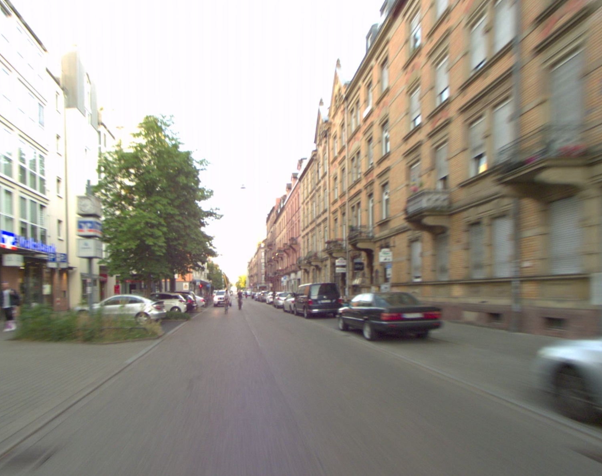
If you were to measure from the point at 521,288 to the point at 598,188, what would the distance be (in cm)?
327

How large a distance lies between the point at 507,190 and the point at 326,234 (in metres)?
24.9

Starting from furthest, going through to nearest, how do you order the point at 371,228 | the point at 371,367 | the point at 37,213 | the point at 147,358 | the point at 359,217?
the point at 359,217 > the point at 371,228 > the point at 37,213 > the point at 147,358 > the point at 371,367

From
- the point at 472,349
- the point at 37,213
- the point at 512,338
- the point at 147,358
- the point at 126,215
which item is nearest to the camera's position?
the point at 147,358

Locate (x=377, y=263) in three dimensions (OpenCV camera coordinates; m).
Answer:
(4.37, 1.67, 23.36)

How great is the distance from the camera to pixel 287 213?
198 feet

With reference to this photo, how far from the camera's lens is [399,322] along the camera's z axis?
10155 millimetres

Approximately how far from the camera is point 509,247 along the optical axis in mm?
13266

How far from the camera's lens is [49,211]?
66.8 ft

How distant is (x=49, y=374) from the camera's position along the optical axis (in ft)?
20.4

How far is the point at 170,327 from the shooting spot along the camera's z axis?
50.8 feet

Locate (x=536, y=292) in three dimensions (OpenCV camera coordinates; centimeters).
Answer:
(659, 169, 1174)

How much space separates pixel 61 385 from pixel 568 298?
12.3 metres

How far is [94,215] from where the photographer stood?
37.0ft

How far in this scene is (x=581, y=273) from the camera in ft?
34.9

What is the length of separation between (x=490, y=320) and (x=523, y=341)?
2332 millimetres

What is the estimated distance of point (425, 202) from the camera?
631 inches

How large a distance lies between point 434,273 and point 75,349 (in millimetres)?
14483

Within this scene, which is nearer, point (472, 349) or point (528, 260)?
point (472, 349)

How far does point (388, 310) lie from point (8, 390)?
363 inches

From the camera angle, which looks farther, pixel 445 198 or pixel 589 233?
pixel 445 198

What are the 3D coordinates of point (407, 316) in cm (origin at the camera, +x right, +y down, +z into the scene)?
(275, 215, 1022)

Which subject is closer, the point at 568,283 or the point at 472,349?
the point at 472,349
